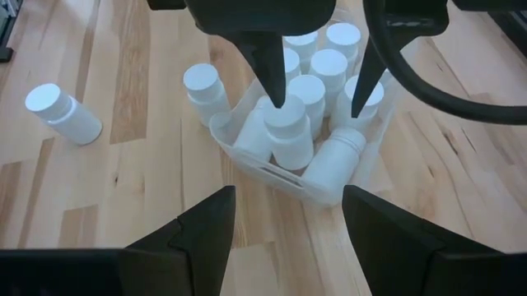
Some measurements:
Teleop check — nudging the hand 40 cm forward, would it still be short of the bottle near x=61, y=112?
Answer:
no
Work out how far the gripper fingertips are from the white cap near x=48, y=102. Report lengths in cm.
Answer:
28.9 cm
Need the left-right offset of the bottle near x=61, y=112 wrt the fingertips. Report lengths in cm.
Answer:
left: 22.6 cm
